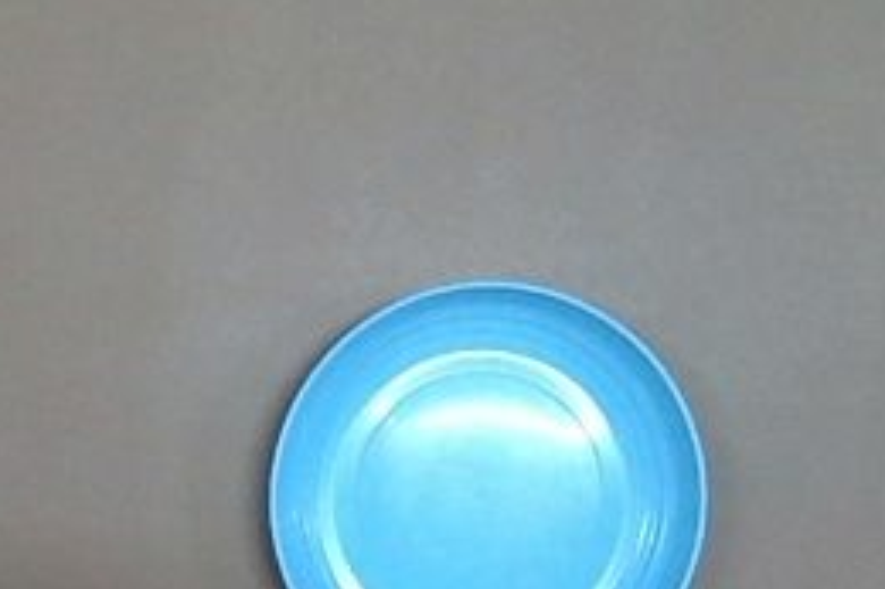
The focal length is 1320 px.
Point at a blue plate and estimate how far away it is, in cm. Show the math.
Pixel: (485, 474)
Edge pixels: (270, 500), (706, 500)
Apparent span = 706 - 270 = 436 px
Real span: about 19.7 cm
Depth = focal length * real span / apparent span = 1320 * 19.7 / 436 = 59.6 cm
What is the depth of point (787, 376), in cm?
61.4
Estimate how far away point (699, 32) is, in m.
0.606
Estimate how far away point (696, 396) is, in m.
0.615
